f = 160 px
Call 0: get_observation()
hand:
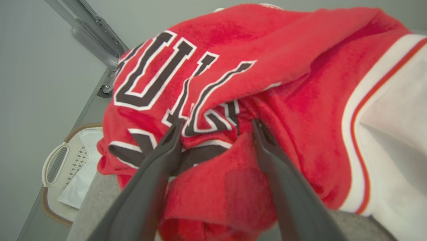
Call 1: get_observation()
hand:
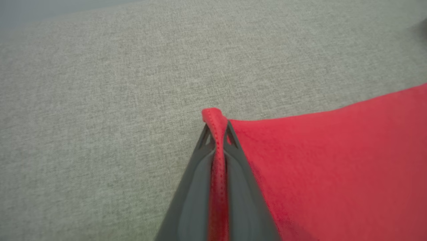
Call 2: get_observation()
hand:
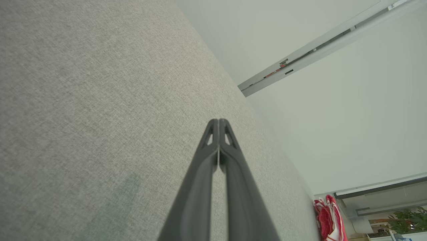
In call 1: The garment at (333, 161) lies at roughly 0.097 metres from the camera.
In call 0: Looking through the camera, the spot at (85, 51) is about 0.556 metres away.
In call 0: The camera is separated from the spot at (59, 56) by 0.480 metres.
